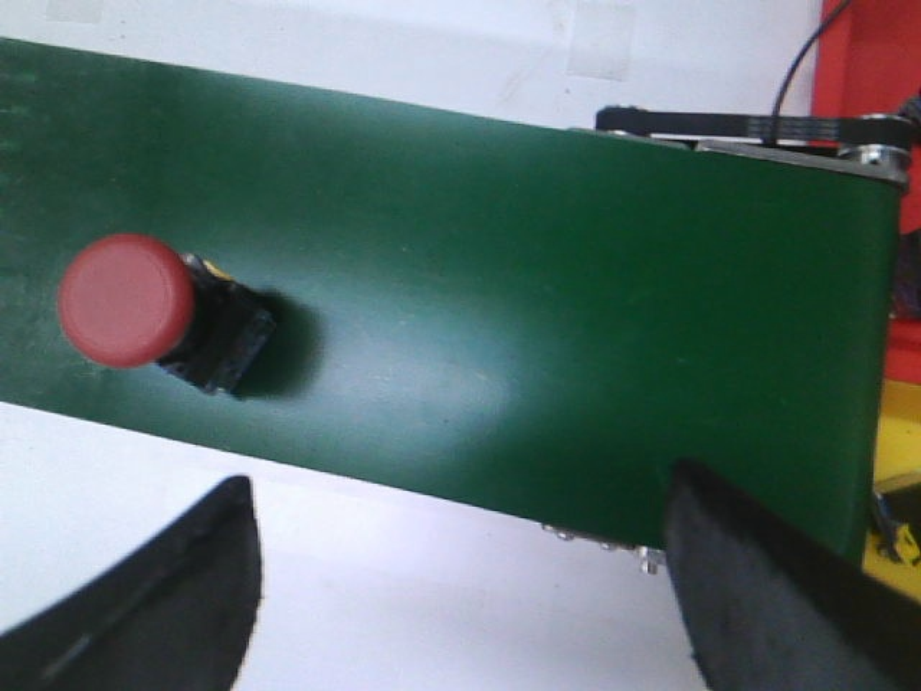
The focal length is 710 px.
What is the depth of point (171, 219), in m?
0.28
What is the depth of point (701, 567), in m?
0.10
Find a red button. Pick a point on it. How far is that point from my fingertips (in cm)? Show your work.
Where the fingertips would meet: at (474, 523), depth ≈ 11.7 cm
Red button: at (125, 295), depth ≈ 19.9 cm
Ahead = object depth - fingertip depth = 19.9 - 11.7 = 8.2 cm
Right of the fingertips ≈ -9.5 cm
Down from the fingertips ≈ -4.1 cm
Distance = √(ahead² + right² + down²) = √(8.2² + (-9.5)² + (-4.1)²) = 13.2 cm
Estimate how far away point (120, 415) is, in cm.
27.0
